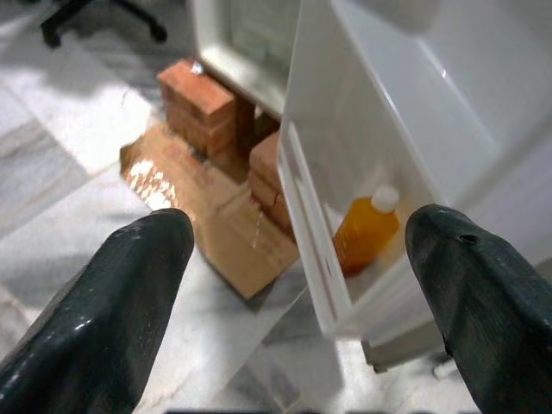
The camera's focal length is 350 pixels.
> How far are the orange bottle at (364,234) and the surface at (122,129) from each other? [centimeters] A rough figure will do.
90
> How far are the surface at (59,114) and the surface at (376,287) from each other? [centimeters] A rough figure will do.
114
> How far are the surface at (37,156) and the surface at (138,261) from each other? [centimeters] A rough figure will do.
114
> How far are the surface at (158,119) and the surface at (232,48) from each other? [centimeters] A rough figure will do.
35
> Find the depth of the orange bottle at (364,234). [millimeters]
431
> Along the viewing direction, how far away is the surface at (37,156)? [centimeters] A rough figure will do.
99
